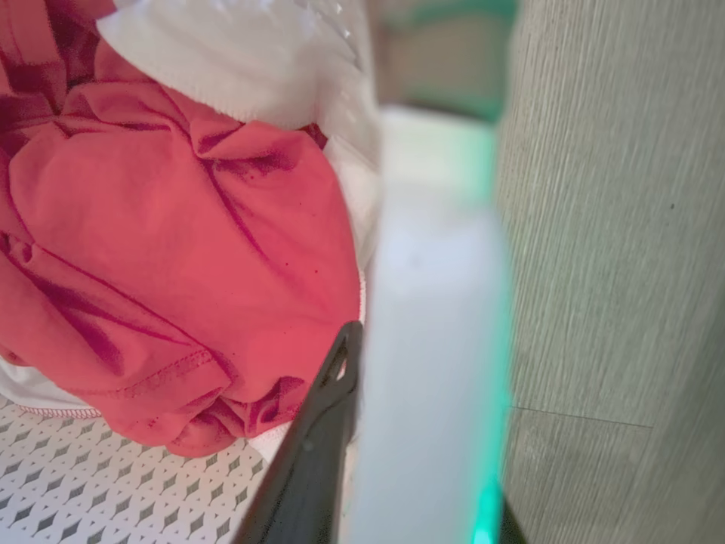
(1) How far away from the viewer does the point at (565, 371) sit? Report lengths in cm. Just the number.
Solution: 19.7
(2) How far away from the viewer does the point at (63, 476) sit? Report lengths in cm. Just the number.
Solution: 20.2
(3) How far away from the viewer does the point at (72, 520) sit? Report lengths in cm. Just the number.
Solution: 18.2
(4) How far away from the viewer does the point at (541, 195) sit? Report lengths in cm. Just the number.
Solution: 18.1
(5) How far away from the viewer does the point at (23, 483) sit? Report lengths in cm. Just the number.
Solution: 19.6
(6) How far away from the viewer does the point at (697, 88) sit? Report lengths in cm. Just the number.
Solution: 15.4
